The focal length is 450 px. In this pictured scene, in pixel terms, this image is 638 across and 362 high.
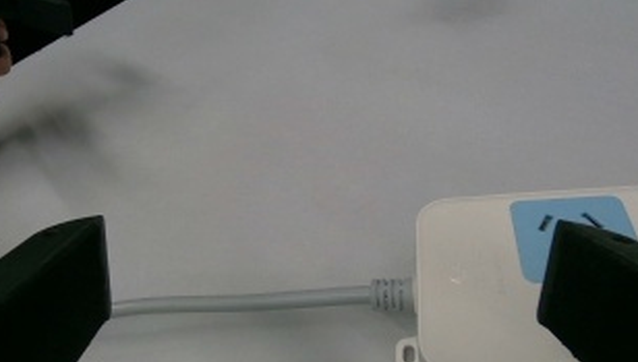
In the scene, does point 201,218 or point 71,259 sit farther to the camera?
point 201,218

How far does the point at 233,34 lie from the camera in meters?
0.400

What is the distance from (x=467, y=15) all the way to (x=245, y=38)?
177 mm

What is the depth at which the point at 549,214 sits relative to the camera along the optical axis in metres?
0.163

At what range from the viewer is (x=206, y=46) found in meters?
0.398

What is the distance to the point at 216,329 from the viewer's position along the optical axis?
0.637ft

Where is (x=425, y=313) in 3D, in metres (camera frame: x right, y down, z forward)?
(0.034, 0.043, 0.148)

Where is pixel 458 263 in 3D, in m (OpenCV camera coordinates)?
(0.047, 0.028, 0.157)

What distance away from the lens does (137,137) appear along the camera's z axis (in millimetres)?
322

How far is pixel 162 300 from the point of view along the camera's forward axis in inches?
7.50

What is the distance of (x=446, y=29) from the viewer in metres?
0.313

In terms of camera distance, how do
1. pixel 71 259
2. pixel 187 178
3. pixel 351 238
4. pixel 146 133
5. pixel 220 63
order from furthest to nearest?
pixel 220 63 > pixel 146 133 > pixel 187 178 > pixel 351 238 > pixel 71 259

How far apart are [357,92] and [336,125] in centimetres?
3.3

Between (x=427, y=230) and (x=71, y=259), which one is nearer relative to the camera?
(x=71, y=259)

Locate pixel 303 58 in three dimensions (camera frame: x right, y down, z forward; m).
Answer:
(-0.012, -0.091, 0.338)

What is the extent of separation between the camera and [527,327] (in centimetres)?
13.8

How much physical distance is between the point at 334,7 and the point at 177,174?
7.98 inches

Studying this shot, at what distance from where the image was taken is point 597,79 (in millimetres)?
245

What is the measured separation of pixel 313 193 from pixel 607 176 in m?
0.130

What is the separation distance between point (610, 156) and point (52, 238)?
0.220 m

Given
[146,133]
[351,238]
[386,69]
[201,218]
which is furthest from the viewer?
[146,133]

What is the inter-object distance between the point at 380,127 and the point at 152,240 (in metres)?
0.143

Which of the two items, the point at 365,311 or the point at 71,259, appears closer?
the point at 71,259
